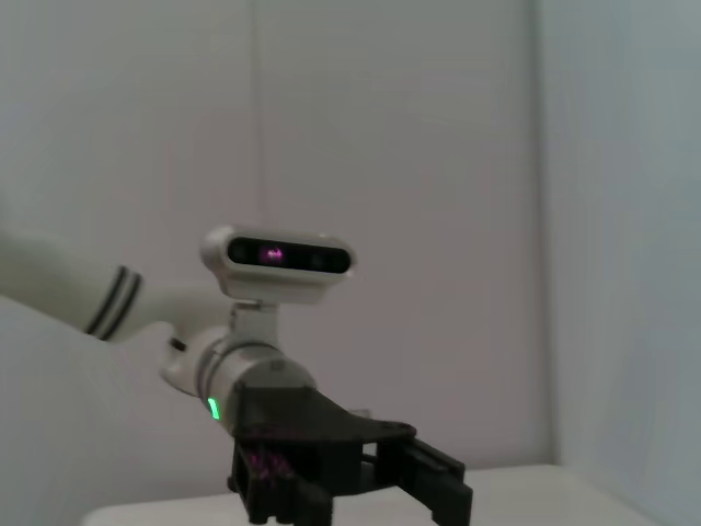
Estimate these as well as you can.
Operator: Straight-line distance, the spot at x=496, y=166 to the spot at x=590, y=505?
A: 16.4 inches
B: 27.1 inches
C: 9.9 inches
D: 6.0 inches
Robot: A
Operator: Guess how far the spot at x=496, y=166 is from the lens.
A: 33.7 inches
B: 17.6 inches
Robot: A
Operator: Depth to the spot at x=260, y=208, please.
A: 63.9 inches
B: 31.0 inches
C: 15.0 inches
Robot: B
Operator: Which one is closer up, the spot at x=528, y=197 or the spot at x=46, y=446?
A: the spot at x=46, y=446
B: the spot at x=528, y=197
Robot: A
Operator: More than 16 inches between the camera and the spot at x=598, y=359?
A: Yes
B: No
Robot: A
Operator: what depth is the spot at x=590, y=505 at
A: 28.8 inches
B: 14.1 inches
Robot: A
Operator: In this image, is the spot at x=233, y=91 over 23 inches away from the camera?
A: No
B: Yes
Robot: B
